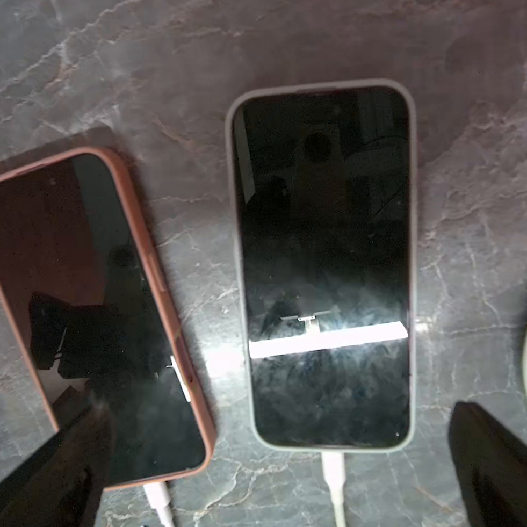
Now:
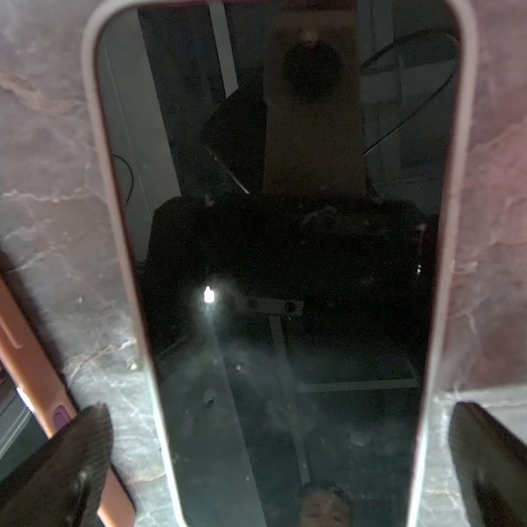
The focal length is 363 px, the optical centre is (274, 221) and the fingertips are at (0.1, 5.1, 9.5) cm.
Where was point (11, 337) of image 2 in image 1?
[160, 285]
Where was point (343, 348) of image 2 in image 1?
[362, 276]
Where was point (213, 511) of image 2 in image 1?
[277, 416]
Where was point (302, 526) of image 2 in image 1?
[339, 428]
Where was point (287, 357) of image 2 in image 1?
[327, 286]
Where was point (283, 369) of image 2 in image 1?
[325, 295]
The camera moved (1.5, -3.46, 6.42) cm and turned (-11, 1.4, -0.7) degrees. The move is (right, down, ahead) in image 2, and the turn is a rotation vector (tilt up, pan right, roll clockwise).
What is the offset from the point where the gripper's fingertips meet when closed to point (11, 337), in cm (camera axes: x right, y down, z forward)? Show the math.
Same point in image 1: (160, 285)
Lens distortion: small
Corrected for the turn = (160, 285) rotated by (11, -1.4, 0.7) degrees = (152, 213)
Shift in x = 152 - 11 = 141 px
Pixels from centre = 152 - 274 = -122 px
Depth = (focal length * move right - pixels from centre * move ahead) / shift = (363 * 1.5 - (-122) * 6.42) / 141 = (544.5 - (-783.24)) / 141 = 1327.74 / 141 = 9.4 cm
Right of the camera ~ -6.9 cm
Down from the camera ~ 2.8 cm
From the fingertips = (right, down, depth) - fingertips = (-6.9, 2.8, 9.4) - (0.1, 5.1, 9.5) = (-7.0, -2.3, -0.1) cm
If I closed now, would that point be between the fingertips? no
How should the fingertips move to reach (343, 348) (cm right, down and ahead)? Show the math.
Same point in image 1: (362, 276)
Lens distortion: small
Corrected for the turn = (362, 276) rotated by (11, -1.4, 0.7) degrees = (352, 207)
Shift in y = 207 - 348 = -141 px
Pixels from centre = 207 - 221 = -14 px
Depth = (focal length * move down - pixels from centre * move ahead) / shift = (363 * (-3.46) - (-14) * 6.42) / (-141) = (-1255.98 - (-89.88)) / (-141) = -1166.1 / (-141) = 8.3 cm
Right of the camera ~ 1.6 cm
Down from the camera ~ 2.7 cm
From the fingertips = (right, down, depth) - fingertips = (1.6, 2.7, 8.3) - (0.1, 5.1, 9.5) = (1.5, -2.4, -1.2) cm
If I closed now, would that point be between the fingertips? no
